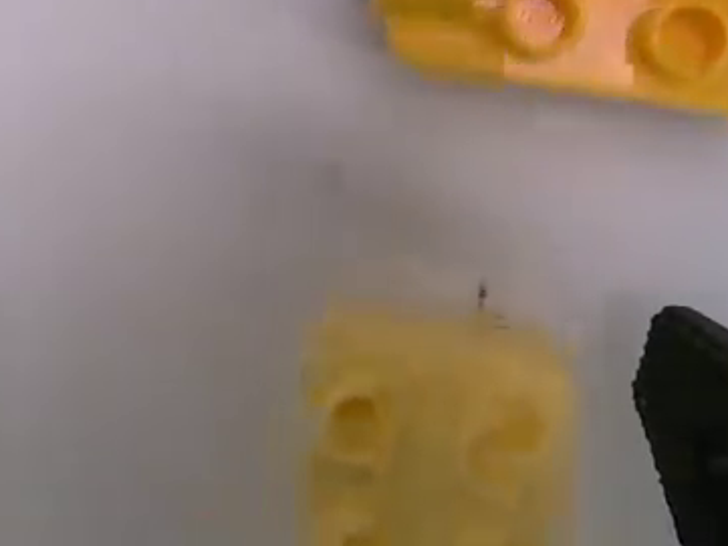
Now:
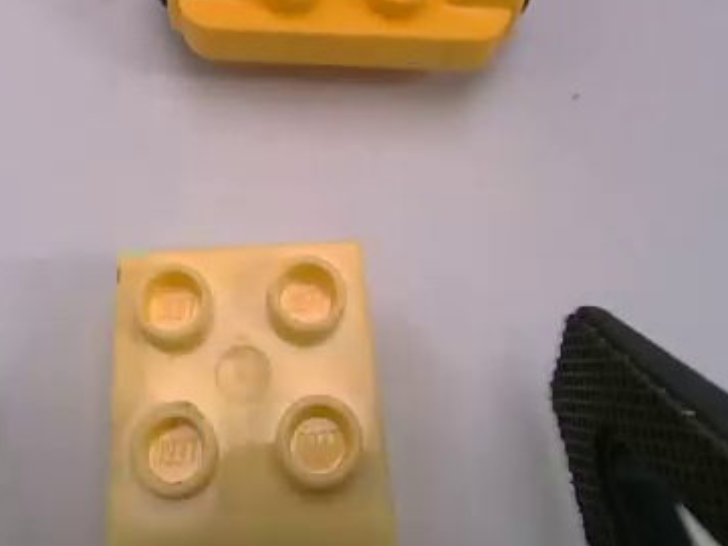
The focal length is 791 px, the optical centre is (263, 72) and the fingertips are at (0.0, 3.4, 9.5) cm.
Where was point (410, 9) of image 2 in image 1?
[696, 78]
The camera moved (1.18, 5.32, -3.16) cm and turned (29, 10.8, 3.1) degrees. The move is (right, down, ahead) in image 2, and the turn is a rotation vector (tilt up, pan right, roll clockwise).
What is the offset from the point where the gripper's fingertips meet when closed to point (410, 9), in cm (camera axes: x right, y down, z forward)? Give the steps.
In image 1: (696, 78)
Lens distortion: small
Without the rotation = (696, 78) rotated by (-29, -10.8, -3.1) degrees = (570, 476)
Shift in y = 476 − 9 = 467 px
Pixels from centre = 476 − 72 = 404 px
Depth = (focal length × move down − pixels from centre × move ahead) ÷ shift = (791 × 5.32 − 404 × (-3.16)) ÷ 467 = (4208.12 − (-1276.64)) ÷ 467 = 5484.76 ÷ 467 = 11.7 cm
Right of the camera = (x − centre x) × depth ÷ focal length = (410 − 263) × 11.7 ÷ 791 = 2.2 cm
Down from the camera = (y − centre y) × depth ÷ focal length = (9 − 72) × 11.7 ÷ 791 = -0.9 cm
Offset = (right, down, depth) − fingertips = (2.2, -0.9, 11.7) − (0.0, 3.4, 9.5) = (2.2, -4.3, 2.2) cm
Between the fingers? no
